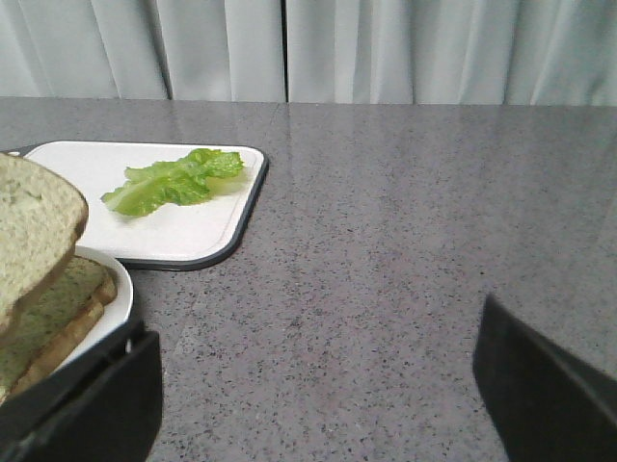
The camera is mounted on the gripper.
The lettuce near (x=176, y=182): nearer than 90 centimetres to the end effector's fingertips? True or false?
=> true
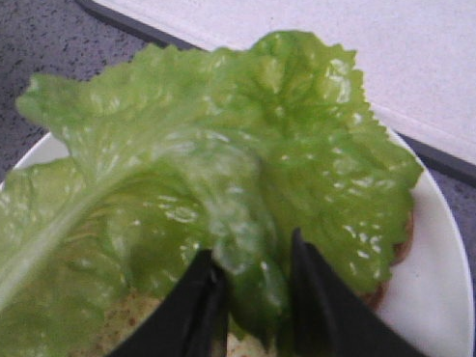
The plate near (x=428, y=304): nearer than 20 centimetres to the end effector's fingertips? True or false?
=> true
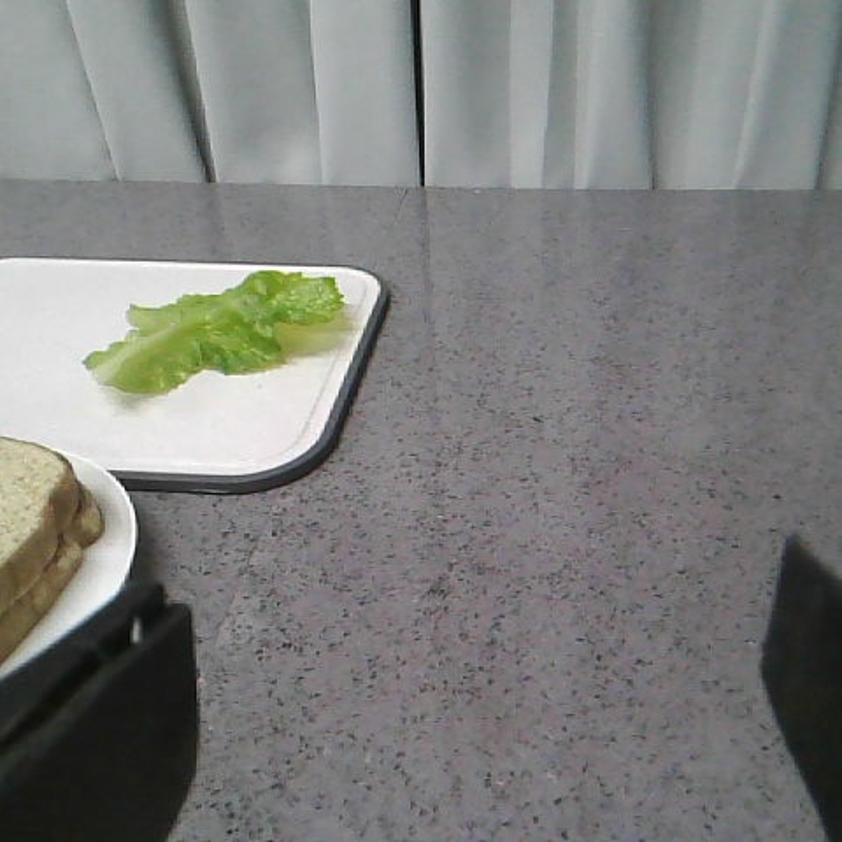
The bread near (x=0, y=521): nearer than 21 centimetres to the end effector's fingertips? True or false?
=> false
